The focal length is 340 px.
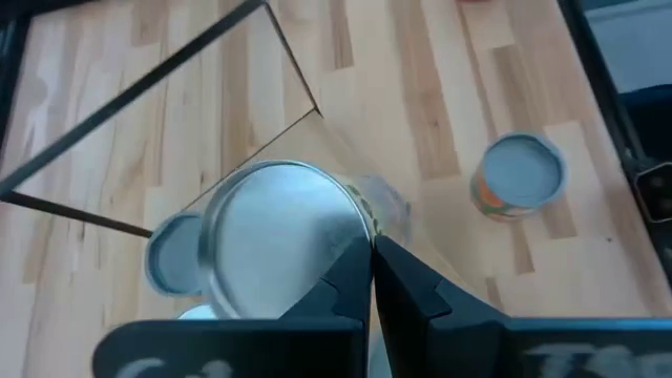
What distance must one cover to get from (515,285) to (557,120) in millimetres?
168

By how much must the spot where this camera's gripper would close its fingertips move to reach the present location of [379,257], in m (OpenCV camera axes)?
(0.001, -0.002, -0.019)

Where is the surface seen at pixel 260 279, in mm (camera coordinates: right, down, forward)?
(-28, 31, 121)

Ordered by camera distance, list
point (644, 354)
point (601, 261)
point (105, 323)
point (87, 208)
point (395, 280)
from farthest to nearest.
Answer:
point (87, 208), point (105, 323), point (601, 261), point (395, 280), point (644, 354)

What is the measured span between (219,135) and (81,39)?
30.1 cm

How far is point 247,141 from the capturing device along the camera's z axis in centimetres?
39.3

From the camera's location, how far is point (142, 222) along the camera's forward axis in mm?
389

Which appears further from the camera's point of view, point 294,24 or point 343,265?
point 294,24

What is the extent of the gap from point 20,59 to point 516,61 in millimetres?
682

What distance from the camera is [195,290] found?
25.2cm

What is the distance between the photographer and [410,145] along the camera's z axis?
35.5 centimetres

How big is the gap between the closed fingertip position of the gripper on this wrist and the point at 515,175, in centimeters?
21.8

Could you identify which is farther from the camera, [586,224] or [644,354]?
[586,224]

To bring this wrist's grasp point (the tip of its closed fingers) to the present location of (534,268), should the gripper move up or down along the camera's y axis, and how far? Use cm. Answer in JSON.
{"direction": "down", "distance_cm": 4.9}

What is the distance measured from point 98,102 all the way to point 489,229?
0.511 meters

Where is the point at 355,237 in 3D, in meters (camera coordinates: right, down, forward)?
(0.005, 0.014, 0.103)

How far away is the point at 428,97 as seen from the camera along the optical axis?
0.366 m

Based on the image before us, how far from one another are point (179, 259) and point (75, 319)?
216 millimetres

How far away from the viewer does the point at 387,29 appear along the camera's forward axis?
1.312 ft

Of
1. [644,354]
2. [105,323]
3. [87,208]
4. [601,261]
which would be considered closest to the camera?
[644,354]

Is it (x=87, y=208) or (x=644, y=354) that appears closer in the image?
(x=644, y=354)

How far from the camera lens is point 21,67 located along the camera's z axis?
50.0 cm

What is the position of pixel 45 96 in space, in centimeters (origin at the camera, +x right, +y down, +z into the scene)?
(-41.4, -13.6, 47.5)

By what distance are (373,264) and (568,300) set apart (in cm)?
28.7

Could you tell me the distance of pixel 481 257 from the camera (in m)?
0.315

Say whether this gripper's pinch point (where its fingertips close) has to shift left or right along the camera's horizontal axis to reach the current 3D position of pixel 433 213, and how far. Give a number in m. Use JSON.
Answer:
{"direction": "right", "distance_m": 0.082}

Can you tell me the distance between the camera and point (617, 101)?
327mm
